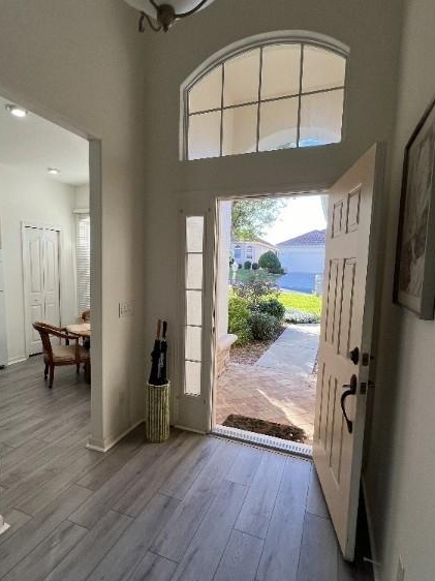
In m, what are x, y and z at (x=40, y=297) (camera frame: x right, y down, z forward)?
(-2.92, 0.12, 5.27)

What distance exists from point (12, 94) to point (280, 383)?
13.4 ft

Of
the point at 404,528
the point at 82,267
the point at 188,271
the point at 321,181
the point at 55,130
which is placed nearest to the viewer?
the point at 404,528

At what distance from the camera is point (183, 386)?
9.58 ft

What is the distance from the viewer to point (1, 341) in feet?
14.6

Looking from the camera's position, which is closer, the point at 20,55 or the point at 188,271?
the point at 20,55

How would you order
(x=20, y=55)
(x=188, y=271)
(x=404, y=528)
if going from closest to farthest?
(x=404, y=528) → (x=20, y=55) → (x=188, y=271)

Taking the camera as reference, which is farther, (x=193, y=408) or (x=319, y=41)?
(x=193, y=408)

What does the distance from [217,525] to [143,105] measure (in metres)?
3.09

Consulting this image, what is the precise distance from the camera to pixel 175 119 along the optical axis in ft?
8.93

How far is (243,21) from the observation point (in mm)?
2484

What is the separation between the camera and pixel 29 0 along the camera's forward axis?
5.78ft

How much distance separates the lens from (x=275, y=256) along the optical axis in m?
9.29

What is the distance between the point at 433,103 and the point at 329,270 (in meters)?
1.28

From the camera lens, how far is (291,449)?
2670mm

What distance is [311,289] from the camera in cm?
1133

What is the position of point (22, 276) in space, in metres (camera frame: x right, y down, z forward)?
(-3.03, -0.21, 4.93)

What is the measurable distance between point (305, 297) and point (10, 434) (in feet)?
30.3

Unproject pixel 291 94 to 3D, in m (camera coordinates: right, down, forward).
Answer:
(0.54, -1.44, 2.54)

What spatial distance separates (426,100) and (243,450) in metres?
2.46

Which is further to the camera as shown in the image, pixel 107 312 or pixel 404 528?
pixel 107 312

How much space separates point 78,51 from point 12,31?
19.7 inches

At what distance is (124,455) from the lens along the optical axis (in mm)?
2491
